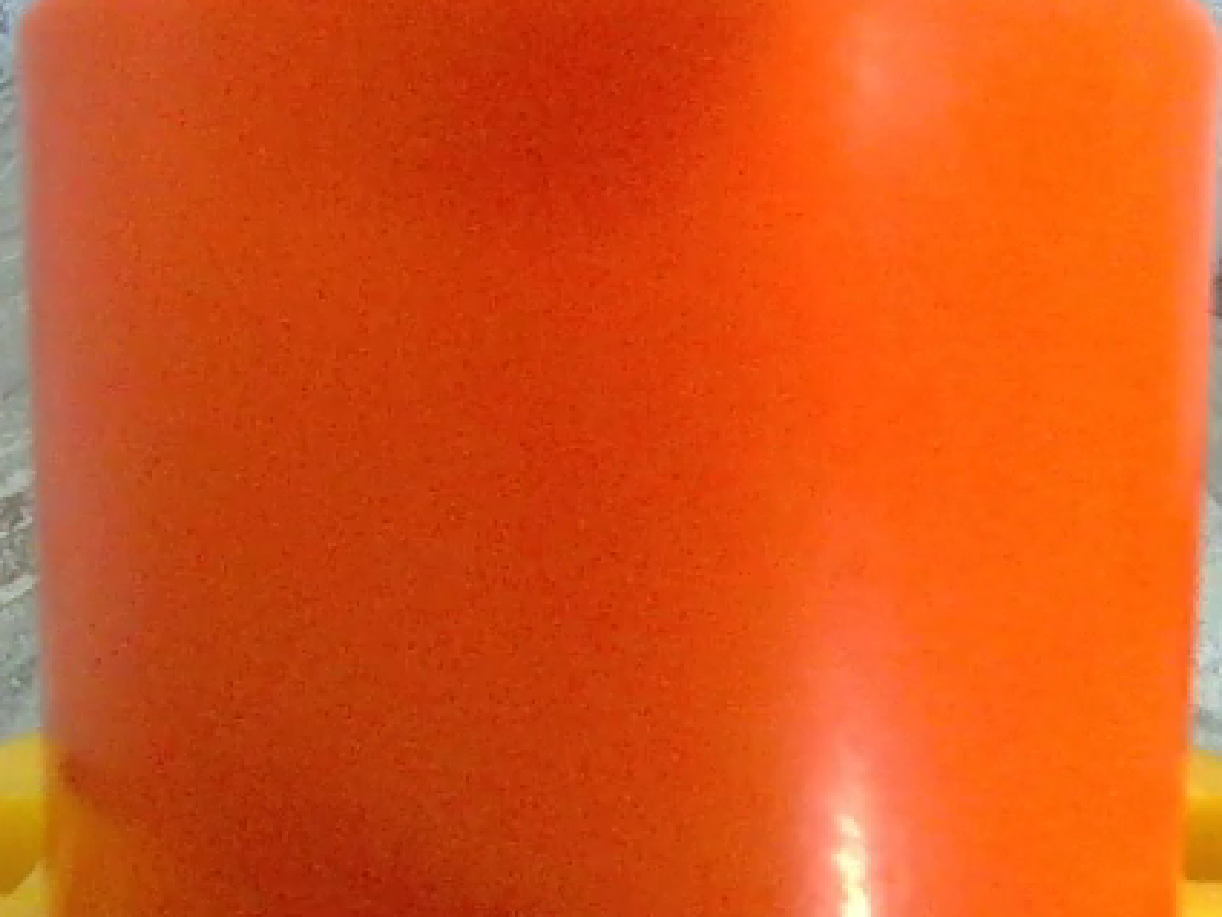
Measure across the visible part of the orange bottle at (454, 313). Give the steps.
Actual size ~ 5.8 cm
Opposite edges: (35, 313), (1203, 313)
Size in the image = 1203 - 35 = 1168 px
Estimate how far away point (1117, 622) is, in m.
0.052
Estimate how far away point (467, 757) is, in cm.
4.7
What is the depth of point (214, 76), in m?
0.048
